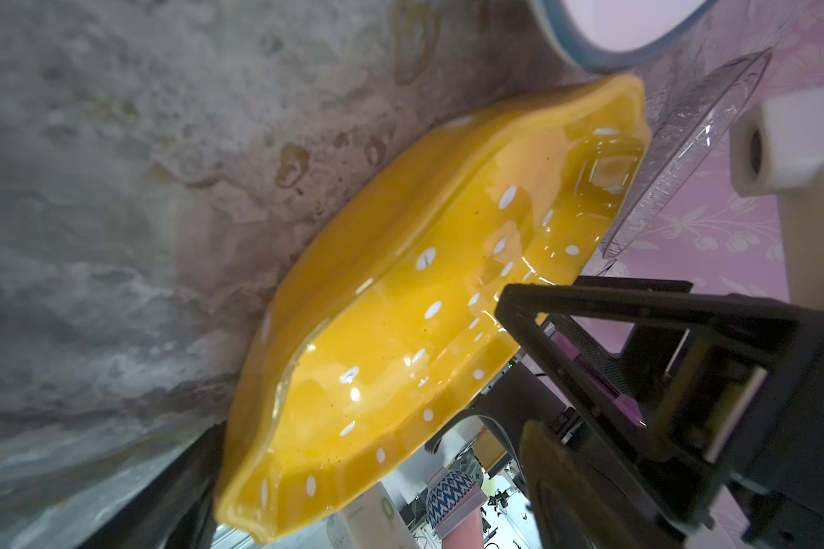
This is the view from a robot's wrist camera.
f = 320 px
- Distance of the glossy orange scalloped plate at <398, 331> from the gripper fingertips?
(A) 3.9 cm
(B) 1.9 cm
- (A)
